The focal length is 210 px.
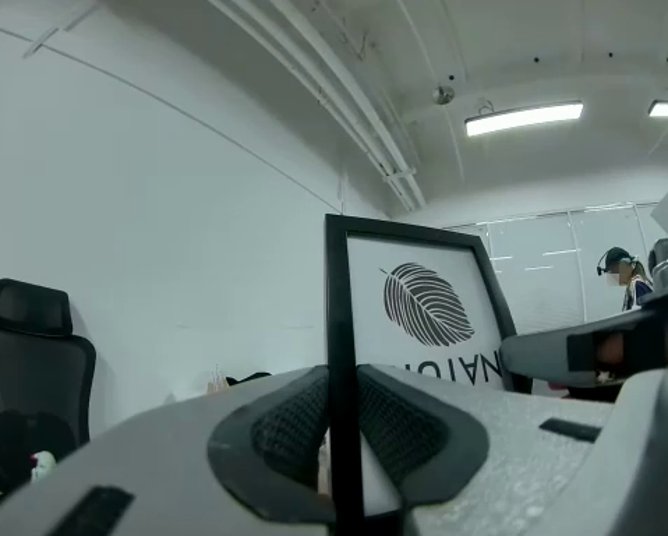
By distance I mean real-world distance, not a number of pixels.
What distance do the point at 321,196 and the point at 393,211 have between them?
1.833 metres

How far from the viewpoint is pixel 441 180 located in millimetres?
2905

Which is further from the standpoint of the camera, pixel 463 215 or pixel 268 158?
pixel 463 215

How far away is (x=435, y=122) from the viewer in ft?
7.926

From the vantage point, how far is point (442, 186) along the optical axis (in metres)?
2.879

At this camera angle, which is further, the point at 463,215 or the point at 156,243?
the point at 463,215

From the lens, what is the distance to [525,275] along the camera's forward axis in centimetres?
215.2

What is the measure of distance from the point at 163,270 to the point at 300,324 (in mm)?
978

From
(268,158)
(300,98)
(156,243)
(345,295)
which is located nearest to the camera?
(345,295)

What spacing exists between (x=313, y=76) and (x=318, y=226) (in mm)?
1186

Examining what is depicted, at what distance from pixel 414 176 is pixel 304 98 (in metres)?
2.156

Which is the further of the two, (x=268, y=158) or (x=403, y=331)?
(x=268, y=158)

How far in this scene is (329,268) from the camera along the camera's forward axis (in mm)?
133

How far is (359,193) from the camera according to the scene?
252.2 centimetres

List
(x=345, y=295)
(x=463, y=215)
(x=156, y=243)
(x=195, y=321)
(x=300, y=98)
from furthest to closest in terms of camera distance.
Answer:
(x=463, y=215) → (x=300, y=98) → (x=195, y=321) → (x=156, y=243) → (x=345, y=295)

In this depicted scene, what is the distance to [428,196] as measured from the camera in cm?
299.9

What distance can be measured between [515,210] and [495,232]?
0.414m

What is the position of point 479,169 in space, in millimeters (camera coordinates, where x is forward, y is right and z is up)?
(2564, 2130, 1443)

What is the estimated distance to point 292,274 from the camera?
1511mm

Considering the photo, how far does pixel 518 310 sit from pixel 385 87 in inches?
128.92

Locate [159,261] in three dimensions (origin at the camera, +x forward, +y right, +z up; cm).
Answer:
(81.5, -80.0, 2.5)

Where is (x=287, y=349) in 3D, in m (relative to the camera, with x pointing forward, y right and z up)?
(1.410, -0.321, -0.571)

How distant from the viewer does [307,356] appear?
155.9 centimetres
